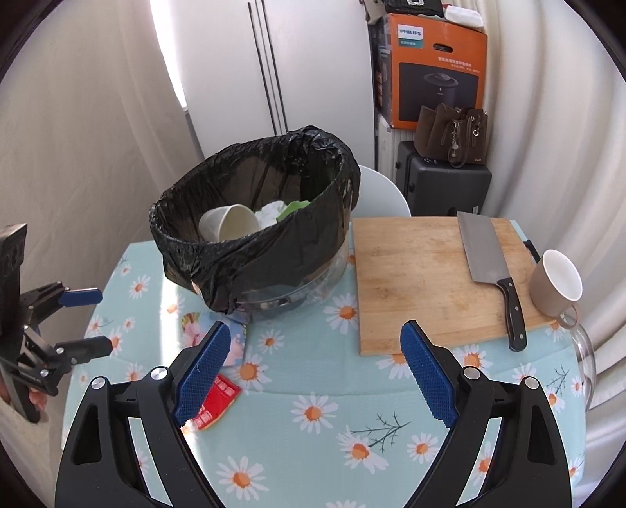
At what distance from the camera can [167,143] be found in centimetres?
91.7

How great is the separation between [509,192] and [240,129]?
4.386ft

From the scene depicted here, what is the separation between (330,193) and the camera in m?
0.212

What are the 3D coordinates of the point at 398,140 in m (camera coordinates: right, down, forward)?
(0.401, -0.551, 0.962)

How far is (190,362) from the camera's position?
0.077 metres

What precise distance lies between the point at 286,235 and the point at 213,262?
68 mm

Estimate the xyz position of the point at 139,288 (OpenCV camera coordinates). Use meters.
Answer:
(-0.370, 0.062, 0.418)

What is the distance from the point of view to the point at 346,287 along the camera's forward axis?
0.362 m

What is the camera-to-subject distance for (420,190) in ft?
2.739

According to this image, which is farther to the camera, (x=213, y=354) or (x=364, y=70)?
(x=364, y=70)

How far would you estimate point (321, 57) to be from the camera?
84.2 centimetres

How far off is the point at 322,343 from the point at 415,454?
0.195 m

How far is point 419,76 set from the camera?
0.670 metres

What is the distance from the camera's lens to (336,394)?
0.261 meters

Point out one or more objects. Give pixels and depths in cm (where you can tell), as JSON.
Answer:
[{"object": "white paper cup", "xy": [230, 228], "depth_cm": 30.2}, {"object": "cleaver", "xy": [491, 269], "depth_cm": 31.3}, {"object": "red packet", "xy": [215, 402], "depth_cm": 25.7}, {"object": "bin", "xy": [258, 246], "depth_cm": 19.3}, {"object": "beige mug", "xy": [555, 285]}, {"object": "wooden cutting board", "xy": [434, 277], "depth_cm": 33.1}]

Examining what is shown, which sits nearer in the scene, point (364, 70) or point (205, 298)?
point (205, 298)

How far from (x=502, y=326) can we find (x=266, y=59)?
1315mm

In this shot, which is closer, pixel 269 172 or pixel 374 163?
pixel 269 172
